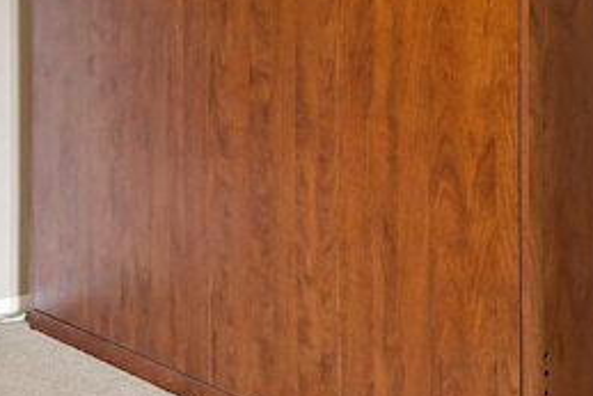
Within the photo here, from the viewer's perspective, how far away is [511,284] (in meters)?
2.34

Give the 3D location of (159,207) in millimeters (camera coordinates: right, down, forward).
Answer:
(-427, 27, 3314)

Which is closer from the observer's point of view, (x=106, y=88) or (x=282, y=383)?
(x=282, y=383)

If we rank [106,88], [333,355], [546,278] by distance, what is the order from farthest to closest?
[106,88] > [333,355] > [546,278]

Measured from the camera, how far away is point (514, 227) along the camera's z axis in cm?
232

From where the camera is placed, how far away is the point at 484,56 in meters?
2.34

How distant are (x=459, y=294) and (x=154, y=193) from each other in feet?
3.98

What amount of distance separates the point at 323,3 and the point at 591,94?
0.71 meters

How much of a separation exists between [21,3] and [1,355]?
54.6 inches

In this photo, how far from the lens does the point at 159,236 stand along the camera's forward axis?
131 inches

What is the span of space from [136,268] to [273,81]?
92 cm

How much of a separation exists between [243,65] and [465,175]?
82 centimetres

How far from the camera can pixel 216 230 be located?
3109 millimetres

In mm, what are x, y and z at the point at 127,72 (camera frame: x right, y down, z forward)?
(-547, -405, 3399)

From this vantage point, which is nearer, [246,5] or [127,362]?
[246,5]

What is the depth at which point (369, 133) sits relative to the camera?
8.60ft

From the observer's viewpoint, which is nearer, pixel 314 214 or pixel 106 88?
pixel 314 214

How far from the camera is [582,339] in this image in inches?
95.8

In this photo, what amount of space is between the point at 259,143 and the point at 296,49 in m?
0.29

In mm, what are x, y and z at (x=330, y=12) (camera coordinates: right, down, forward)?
(87, -469, 2684)

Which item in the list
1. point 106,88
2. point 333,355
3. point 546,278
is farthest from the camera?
point 106,88

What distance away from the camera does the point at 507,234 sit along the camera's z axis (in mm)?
2334

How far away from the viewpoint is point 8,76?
13.5 ft
